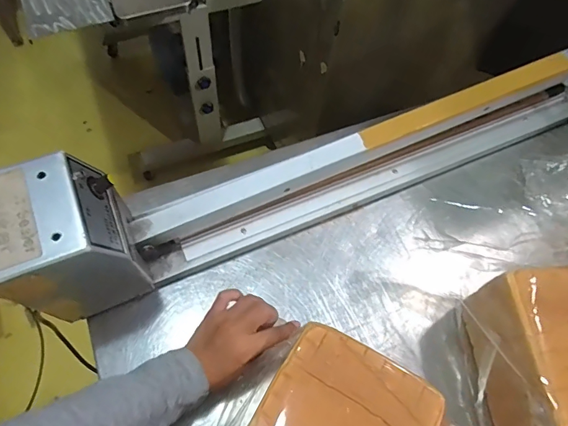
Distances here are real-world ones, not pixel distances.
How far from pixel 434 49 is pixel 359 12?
0.824 feet

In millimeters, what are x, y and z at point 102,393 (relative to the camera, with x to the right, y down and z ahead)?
(-166, 166, 379)

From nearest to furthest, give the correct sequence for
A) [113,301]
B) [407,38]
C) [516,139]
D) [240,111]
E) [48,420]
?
[48,420]
[113,301]
[516,139]
[407,38]
[240,111]

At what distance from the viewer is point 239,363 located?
0.416 m

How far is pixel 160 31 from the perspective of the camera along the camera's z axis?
149.9cm

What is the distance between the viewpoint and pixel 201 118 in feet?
4.451

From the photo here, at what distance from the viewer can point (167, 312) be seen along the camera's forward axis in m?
0.527

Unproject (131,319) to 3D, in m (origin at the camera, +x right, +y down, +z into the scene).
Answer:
(-0.191, 0.134, 0.520)

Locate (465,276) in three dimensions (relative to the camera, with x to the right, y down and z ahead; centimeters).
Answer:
(23.8, 8.5, 57.5)

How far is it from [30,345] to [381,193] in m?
1.304

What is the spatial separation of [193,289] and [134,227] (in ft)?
0.372

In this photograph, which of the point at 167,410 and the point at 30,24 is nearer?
the point at 167,410

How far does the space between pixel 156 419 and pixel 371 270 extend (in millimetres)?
318

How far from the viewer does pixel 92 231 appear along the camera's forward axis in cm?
36.8

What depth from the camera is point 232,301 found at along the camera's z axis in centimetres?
44.3

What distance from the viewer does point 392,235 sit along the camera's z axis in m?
0.593

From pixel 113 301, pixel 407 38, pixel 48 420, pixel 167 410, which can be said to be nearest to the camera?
pixel 48 420

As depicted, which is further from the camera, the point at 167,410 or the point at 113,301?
the point at 113,301

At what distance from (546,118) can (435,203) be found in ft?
0.755

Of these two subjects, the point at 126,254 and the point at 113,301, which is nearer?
the point at 126,254

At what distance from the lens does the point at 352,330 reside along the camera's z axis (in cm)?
53.2

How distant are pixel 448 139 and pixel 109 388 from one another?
54.8 centimetres

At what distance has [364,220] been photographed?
1.962 ft
